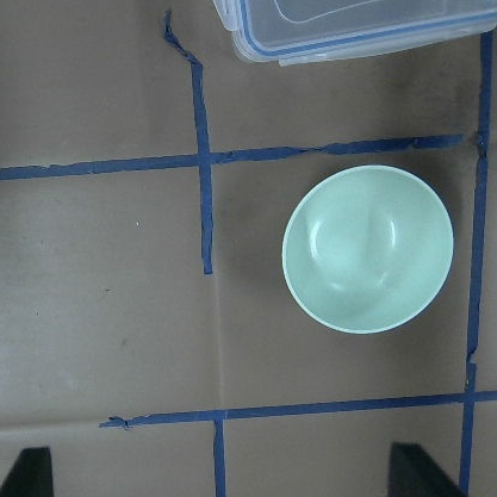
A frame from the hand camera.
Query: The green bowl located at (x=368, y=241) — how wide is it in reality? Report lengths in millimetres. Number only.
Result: 132
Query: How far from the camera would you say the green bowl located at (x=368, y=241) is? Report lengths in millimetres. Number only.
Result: 484
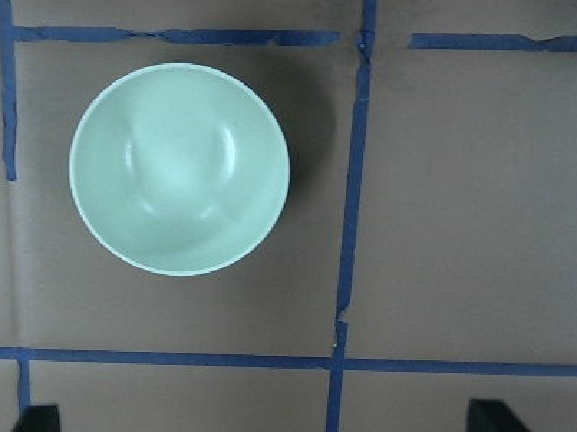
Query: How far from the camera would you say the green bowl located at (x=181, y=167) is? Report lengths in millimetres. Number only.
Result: 458
